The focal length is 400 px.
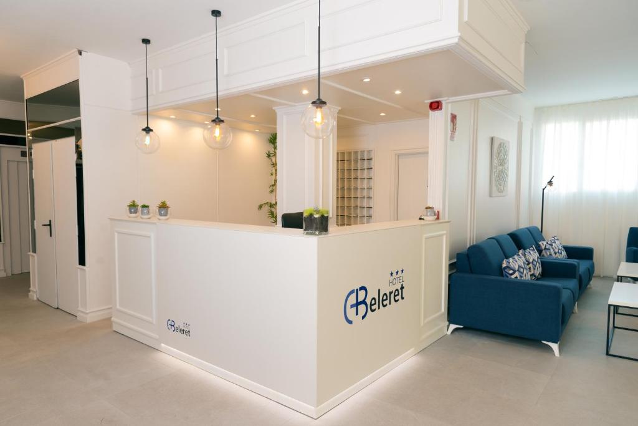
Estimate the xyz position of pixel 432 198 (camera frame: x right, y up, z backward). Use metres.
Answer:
(1.21, 0.15, -4.27)

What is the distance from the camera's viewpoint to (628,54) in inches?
181

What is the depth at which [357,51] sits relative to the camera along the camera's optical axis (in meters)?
2.97

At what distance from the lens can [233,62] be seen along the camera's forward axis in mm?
3795

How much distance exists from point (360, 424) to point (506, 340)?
2.16 metres

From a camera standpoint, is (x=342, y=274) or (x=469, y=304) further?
(x=469, y=304)

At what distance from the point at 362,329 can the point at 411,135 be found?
3816 mm

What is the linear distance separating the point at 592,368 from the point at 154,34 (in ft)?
16.4

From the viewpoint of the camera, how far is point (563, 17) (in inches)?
140

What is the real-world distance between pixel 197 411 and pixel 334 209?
316 centimetres

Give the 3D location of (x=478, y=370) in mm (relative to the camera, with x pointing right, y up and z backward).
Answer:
(1308, -1295, -3291)

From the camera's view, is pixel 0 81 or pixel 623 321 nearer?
pixel 623 321

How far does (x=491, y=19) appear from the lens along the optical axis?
3.05 m

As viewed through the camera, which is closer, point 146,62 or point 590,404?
point 590,404

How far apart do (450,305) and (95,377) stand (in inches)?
130

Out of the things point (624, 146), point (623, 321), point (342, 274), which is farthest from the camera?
point (624, 146)

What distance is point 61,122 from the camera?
188 inches

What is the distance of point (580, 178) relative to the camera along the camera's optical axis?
7.06m

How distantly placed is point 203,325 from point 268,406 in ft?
2.93

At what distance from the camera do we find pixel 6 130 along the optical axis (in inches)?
265

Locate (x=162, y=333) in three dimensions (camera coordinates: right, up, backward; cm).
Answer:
(-142, -109, -362)

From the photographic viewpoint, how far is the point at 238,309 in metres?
2.97

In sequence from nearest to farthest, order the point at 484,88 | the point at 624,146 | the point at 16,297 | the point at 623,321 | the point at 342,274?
the point at 342,274 → the point at 484,88 → the point at 623,321 → the point at 16,297 → the point at 624,146
